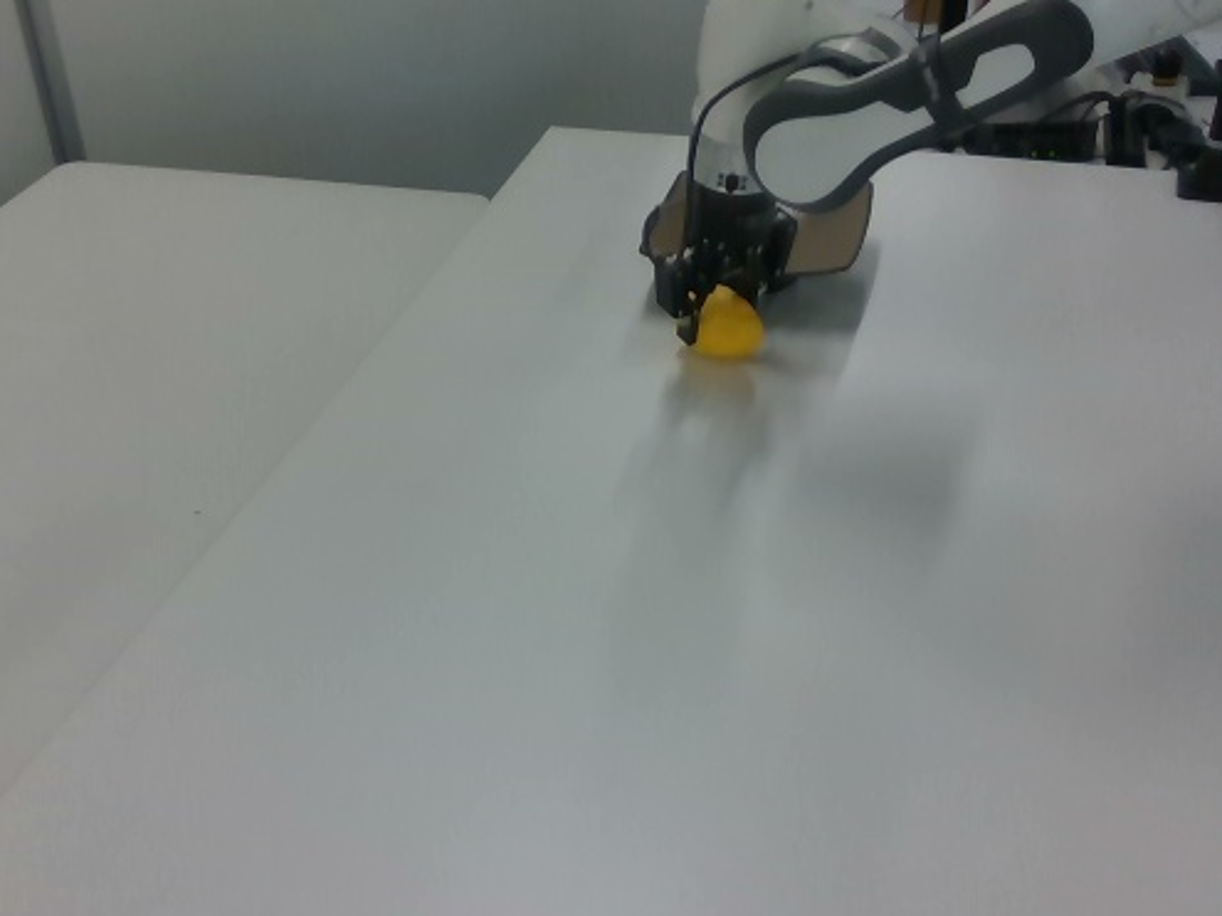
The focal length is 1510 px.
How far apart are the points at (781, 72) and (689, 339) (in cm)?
28.6
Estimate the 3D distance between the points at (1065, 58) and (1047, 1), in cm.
3.9
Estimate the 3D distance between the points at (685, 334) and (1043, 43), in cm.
46.2
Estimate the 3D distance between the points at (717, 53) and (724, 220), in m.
0.156
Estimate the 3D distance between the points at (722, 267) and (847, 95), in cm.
27.9
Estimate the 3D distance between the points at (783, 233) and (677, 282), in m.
0.117
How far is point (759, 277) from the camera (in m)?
1.387
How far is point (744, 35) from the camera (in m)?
1.159
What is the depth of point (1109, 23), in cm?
98.5
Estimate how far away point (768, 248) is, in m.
1.399
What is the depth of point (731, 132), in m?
1.221
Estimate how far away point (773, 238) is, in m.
1.373
